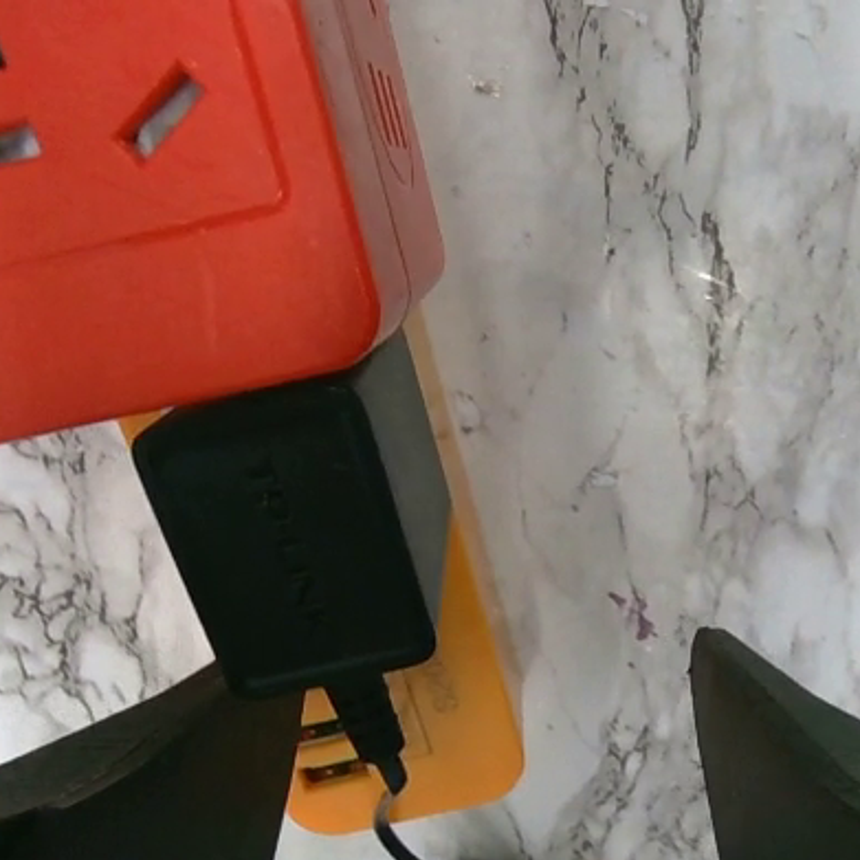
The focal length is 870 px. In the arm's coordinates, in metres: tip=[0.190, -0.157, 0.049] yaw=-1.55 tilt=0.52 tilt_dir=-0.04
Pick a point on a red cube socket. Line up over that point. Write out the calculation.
Red cube socket: at (106, 210)
Spot straight below the gripper: (500, 563)
Error right in the picture ≈ -0.031 m
Error up in the picture ≈ 0.071 m
Picture right, in the arm's axes = (cos(yaw), sin(yaw)) = (cos(-1.55), sin(-1.55)) = (0.021, -1.000)
Picture up, in the arm's axes = (-sin(yaw), cos(yaw)) = (1.000, 0.021)
Move = error right × picture right + error up × picture up = -0.031 × (0.021, -1.000) + 0.071 × (1.000, 0.021) = (0.070, 0.032) m
New position = tip + move = (0.190, -0.157) + (0.070, 0.032) = (0.260, -0.125) m
Length of the move = √(0.070² + 0.032²) = 0.077 m
Lined up to begin with (within 0.02 m)? 0.077 ≥ 0.02, so no
